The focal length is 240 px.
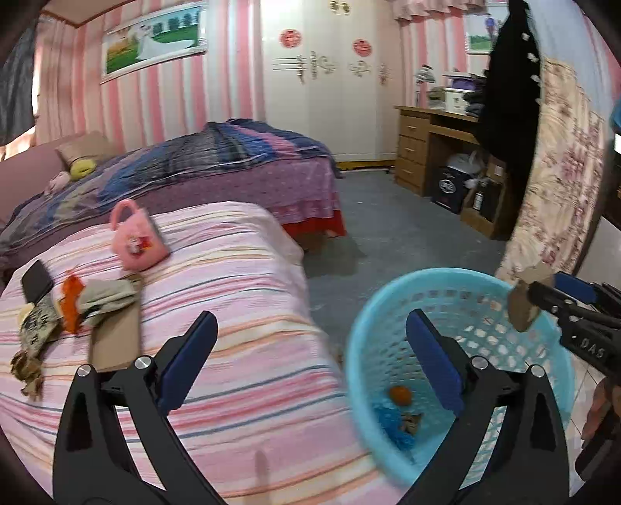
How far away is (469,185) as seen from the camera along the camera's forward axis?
1389 millimetres

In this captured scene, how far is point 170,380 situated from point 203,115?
2.851 m

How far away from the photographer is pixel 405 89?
2172mm

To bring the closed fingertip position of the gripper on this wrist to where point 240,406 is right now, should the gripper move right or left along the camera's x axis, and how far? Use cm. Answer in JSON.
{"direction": "left", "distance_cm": 5.0}

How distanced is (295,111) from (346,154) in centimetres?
71.9

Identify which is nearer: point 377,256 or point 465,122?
point 377,256

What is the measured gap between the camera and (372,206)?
5.384 feet

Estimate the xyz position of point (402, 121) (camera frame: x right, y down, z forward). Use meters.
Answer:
(0.793, -1.090, 1.762)

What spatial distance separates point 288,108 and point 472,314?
221.6 cm

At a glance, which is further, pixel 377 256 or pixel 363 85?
pixel 363 85

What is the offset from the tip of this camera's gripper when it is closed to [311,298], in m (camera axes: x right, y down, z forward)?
(0.004, 0.164, 0.788)

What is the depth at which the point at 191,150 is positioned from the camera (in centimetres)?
95.7

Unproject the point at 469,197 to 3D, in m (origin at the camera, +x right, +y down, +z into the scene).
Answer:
(1.116, -0.348, 1.388)

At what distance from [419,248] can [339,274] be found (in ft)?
1.612

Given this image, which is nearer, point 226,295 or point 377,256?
point 226,295

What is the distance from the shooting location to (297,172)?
0.866m

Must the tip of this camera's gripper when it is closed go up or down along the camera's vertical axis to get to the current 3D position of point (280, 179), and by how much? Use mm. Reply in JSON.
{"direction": "up", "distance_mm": 285}

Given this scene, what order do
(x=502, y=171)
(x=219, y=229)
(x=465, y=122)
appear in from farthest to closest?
(x=465, y=122), (x=502, y=171), (x=219, y=229)

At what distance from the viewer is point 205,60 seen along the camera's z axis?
1.849m

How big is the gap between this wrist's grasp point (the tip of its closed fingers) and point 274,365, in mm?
77

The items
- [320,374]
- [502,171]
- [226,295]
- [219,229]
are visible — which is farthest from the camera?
[502,171]

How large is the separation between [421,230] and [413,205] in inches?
15.18

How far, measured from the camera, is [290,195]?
907 mm

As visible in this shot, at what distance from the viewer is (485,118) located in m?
0.951

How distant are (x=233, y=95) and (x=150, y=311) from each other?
2739mm

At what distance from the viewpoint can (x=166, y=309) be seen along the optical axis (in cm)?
21.4

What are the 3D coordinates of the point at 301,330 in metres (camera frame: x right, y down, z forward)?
(-0.008, 0.077, 0.212)
